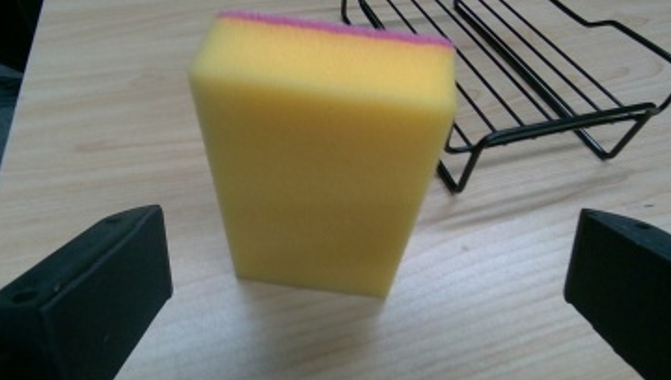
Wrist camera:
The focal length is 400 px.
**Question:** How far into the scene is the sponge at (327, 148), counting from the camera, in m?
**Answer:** The camera is 0.115 meters from the sponge at (327, 148).

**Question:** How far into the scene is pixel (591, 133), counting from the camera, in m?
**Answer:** The camera is 0.266 meters from pixel (591, 133).

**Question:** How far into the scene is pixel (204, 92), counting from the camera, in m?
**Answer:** The camera is 0.104 meters from pixel (204, 92).

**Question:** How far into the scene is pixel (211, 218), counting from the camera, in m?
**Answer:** The camera is 0.201 meters from pixel (211, 218).

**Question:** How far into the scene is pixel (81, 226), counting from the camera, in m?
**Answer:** The camera is 0.191 meters from pixel (81, 226).

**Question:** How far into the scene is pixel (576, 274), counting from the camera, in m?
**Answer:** The camera is 0.088 meters from pixel (576, 274).

